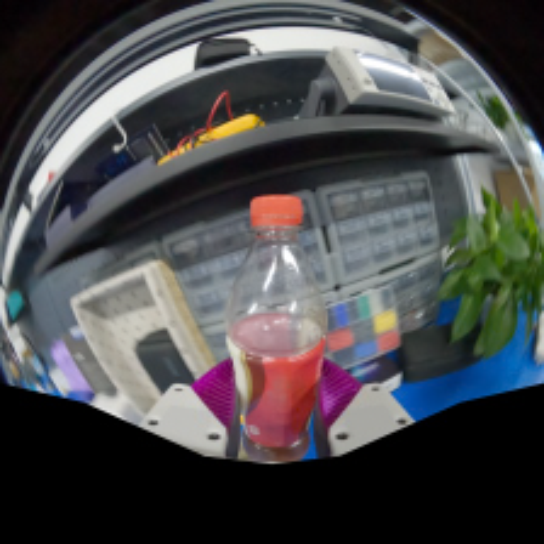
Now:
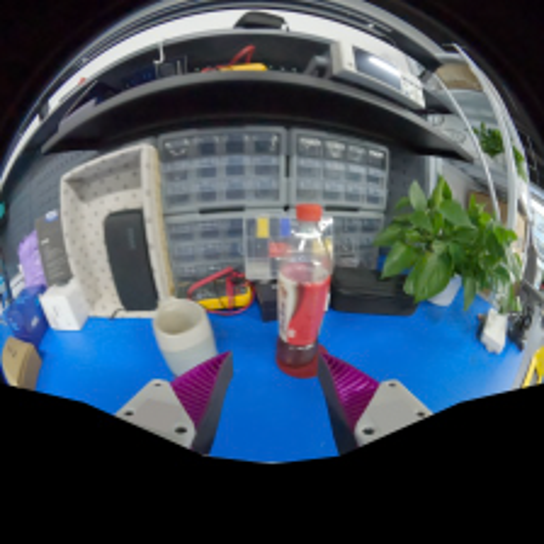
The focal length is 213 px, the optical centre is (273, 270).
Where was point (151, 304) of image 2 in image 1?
hidden
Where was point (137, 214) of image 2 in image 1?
[168, 344]
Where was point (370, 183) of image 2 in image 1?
[419, 223]
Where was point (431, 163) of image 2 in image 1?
[458, 162]
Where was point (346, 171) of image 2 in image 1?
[392, 220]
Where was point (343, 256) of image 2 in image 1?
[406, 313]
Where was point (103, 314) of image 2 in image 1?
hidden
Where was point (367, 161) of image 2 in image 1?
[411, 198]
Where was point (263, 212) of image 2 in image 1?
hidden
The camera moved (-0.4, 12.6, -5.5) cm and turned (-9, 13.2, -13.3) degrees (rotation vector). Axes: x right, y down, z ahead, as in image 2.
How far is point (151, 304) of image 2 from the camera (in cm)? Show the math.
Match in image 1: hidden, so can't triangulate
Estimated depth ≈ 39.4 cm
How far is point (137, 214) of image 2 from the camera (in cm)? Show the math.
Match in image 1: (168, 344)
Lens distortion: too large to triangulate
Estimated depth ≈ 31.3 cm
